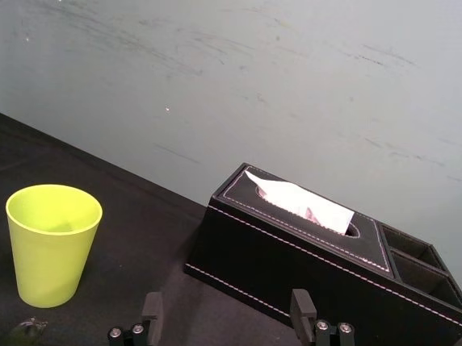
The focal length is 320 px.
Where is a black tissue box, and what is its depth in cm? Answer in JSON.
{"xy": [308, 266], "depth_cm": 28.5}
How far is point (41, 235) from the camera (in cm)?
20.1
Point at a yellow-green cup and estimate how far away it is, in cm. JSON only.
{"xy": [55, 241], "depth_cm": 20.7}
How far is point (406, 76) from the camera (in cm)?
55.3
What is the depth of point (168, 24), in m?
0.65
